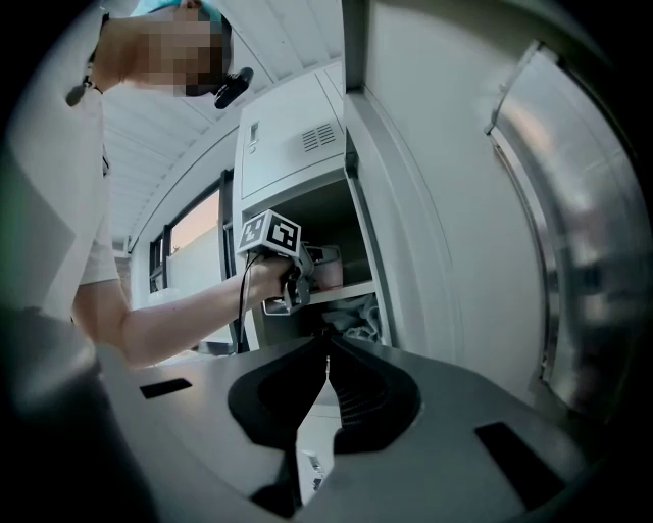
Q: Under 500 millimeters from the camera, the cup seen at [329, 269]? Write 1 for yes and 0 for no.
A: 1
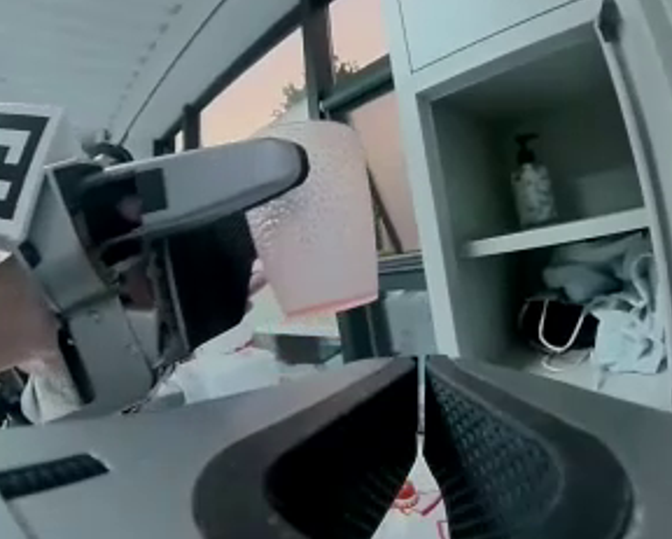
Q: Under 1000 millimeters from the camera, the bottle seen at [528, 183]? Write 1 for yes and 0 for no.
A: 1
